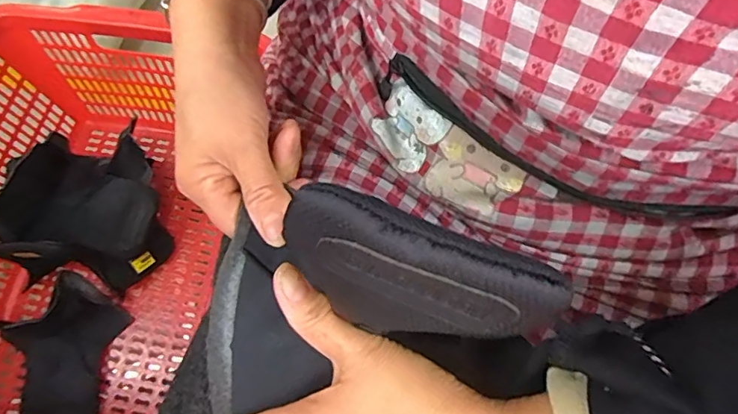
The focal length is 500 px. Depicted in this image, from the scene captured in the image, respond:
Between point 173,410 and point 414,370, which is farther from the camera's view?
point 173,410

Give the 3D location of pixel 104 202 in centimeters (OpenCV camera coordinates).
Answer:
(-35.3, -0.6, 64.2)

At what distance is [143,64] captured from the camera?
664mm

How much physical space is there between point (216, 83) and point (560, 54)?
0.576ft

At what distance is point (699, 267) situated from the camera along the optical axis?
0.318 metres

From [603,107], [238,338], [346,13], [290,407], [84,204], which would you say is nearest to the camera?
[603,107]

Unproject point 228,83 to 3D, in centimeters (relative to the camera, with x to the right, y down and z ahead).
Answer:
(-7.7, -6.8, 26.6)

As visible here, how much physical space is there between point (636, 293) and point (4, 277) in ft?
2.562

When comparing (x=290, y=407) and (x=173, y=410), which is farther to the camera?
(x=173, y=410)

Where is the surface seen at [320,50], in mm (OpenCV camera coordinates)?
(-34, -108, 338)

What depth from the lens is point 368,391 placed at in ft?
0.739

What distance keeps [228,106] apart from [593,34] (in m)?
0.181

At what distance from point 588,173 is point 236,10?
21.1 centimetres

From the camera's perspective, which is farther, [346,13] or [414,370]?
[346,13]

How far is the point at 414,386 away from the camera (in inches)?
8.69

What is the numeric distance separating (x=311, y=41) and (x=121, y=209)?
1.448ft

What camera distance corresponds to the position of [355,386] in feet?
0.757

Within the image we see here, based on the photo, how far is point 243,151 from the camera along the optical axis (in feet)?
0.877

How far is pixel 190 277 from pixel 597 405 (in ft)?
2.098

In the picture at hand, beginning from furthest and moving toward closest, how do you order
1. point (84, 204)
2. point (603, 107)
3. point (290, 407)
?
point (84, 204), point (290, 407), point (603, 107)

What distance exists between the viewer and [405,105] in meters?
0.298

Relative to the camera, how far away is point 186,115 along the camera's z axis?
0.267 m

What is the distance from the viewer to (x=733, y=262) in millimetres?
318
